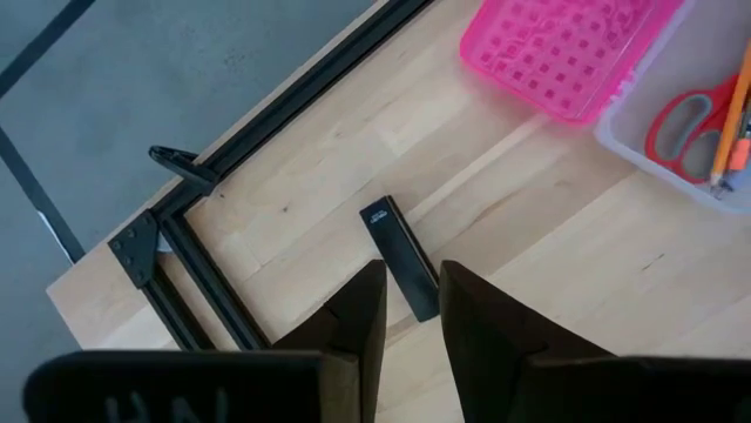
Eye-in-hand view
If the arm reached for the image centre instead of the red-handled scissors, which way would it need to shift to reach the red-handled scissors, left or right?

right

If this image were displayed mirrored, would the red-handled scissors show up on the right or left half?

left

